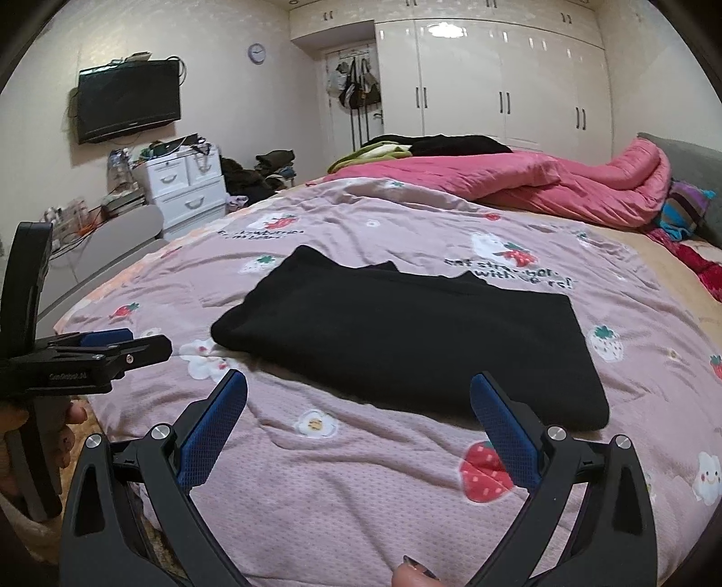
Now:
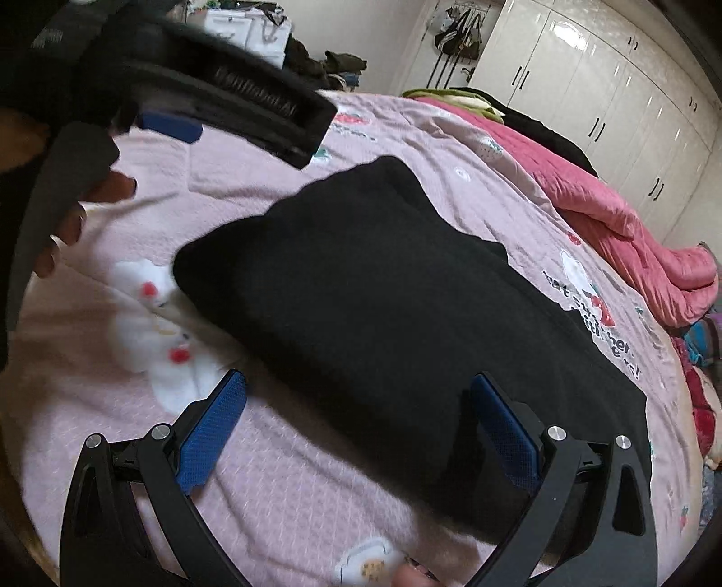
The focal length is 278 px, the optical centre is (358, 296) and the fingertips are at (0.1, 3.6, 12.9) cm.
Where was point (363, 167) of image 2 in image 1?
[287, 259]
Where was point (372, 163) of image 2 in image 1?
[291, 254]
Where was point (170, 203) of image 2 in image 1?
[195, 316]
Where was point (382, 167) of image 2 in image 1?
[296, 255]
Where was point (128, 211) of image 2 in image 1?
[174, 325]
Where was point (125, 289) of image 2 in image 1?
[190, 353]
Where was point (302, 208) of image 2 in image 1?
[260, 292]
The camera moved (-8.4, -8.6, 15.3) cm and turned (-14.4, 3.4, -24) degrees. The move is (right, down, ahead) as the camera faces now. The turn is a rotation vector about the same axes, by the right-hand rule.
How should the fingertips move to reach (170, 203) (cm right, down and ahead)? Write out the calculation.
In image 1: (195, 316)
Lens distortion: too large to triangulate
Estimated depth ≈ 16.7 cm
Right of the camera ≈ -14.4 cm
Down from the camera ≈ -7.1 cm
Offset = (right, down, depth) − fingertips = (-14.4, -7.1, 16.7) − (0.1, 3.6, 12.9) = (-14.5, -10.7, 3.8) cm
Is that point where the fingertips would close? no
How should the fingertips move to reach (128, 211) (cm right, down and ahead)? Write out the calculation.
In image 1: (174, 325)
Lens distortion: too large to triangulate
Estimated depth ≈ 14.6 cm
Right of the camera ≈ -17.2 cm
Down from the camera ≈ -6.3 cm
Offset = (right, down, depth) − fingertips = (-17.2, -6.3, 14.6) − (0.1, 3.6, 12.9) = (-17.3, -9.9, 1.7) cm
Is that point where the fingertips would close? no
